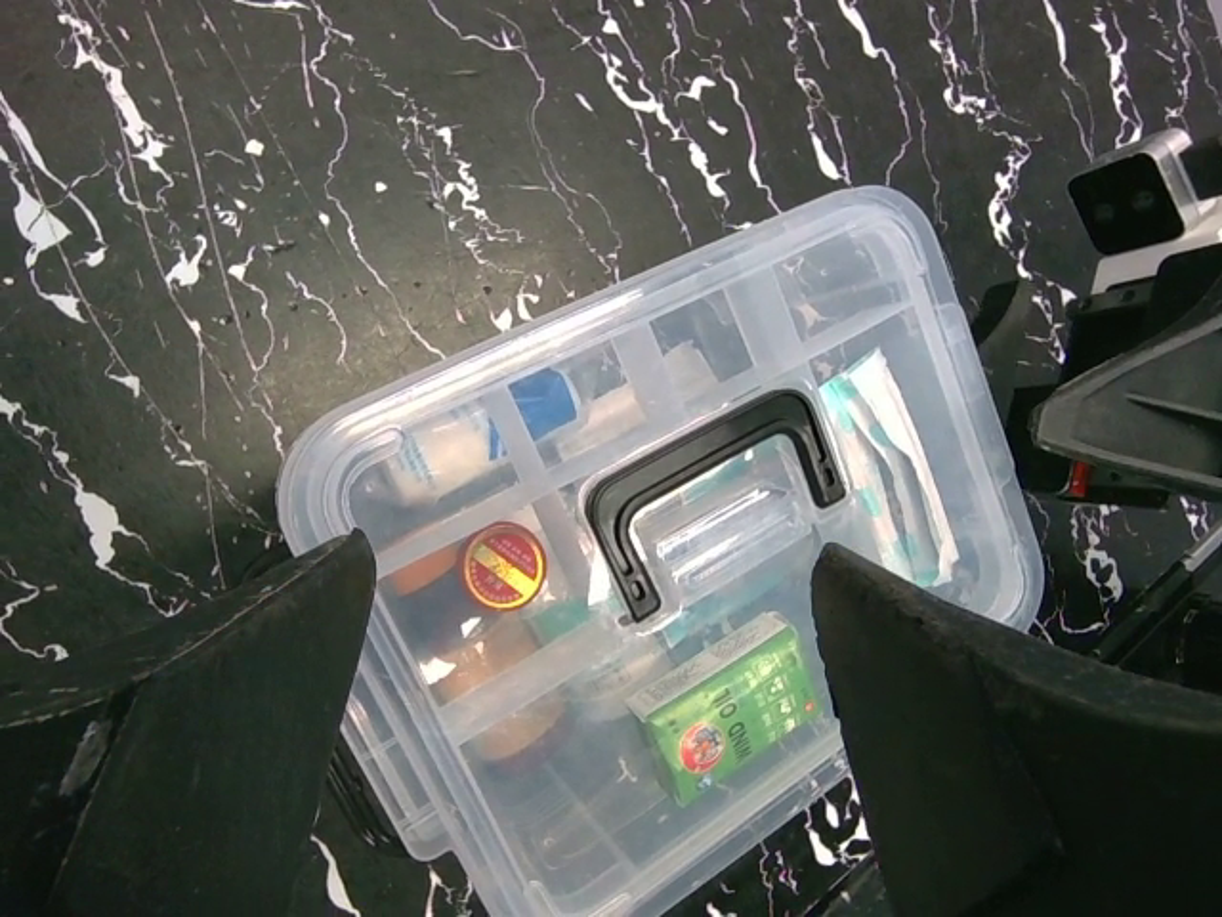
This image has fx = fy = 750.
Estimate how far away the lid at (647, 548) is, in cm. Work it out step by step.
Physical span: about 17.1 cm
Endpoints: (546, 316), (772, 833)
Span in pixels = sqrt((772 - 546)^2 + (833 - 316)^2) = 564 px
Distance from the camera = focal length * physical span / span in pixels = 750 * 17.1 / 564 = 22.7 cm
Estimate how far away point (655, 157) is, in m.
0.352
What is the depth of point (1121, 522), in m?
0.473
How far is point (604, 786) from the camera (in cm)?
21.0
